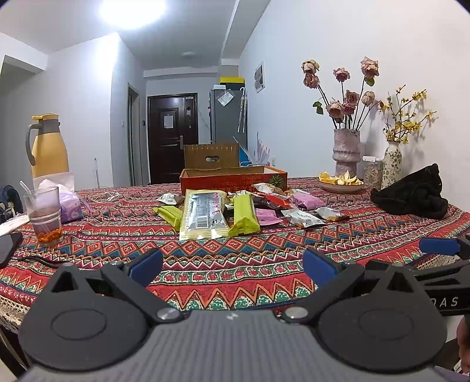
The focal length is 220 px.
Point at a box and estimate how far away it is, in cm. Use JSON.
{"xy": [232, 179], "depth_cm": 62.3}
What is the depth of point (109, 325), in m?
0.046
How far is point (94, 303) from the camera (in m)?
0.054
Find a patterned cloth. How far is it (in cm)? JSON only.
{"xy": [253, 269], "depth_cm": 26.6}
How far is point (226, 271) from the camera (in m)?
0.268
